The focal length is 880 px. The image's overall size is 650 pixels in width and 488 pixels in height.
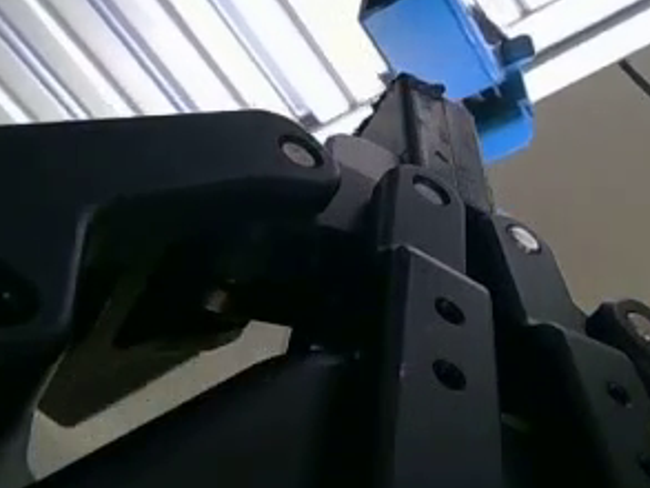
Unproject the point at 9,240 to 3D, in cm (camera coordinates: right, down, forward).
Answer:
(-2.6, 0.0, 7.6)

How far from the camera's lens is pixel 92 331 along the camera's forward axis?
91 mm

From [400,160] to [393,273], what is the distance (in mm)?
42

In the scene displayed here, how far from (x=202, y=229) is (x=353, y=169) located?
3.0 centimetres

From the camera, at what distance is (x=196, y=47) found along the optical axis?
0.353 metres

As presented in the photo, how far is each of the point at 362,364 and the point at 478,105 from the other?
0.368 ft

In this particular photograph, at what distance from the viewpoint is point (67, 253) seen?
77 millimetres

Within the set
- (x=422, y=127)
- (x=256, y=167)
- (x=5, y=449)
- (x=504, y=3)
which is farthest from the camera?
(x=504, y=3)

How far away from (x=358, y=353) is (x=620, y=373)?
0.028 meters

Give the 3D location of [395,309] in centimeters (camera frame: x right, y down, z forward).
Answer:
(0.7, 0.6, 8.6)

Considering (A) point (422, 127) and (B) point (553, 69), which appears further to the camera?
(B) point (553, 69)

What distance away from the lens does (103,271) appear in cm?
8.9

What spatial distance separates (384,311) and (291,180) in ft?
0.073

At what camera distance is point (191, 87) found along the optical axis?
364mm

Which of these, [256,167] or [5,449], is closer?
[5,449]

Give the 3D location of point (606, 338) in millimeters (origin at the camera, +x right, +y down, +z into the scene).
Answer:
(35, 12, 107)

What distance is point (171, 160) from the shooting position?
95 millimetres

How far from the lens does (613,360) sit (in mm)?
94

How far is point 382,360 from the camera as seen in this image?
0.080m

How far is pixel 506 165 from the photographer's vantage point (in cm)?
130.6

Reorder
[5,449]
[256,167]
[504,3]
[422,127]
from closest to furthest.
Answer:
[5,449] < [256,167] < [422,127] < [504,3]

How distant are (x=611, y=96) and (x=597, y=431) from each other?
4.022 feet

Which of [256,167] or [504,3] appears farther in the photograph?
[504,3]
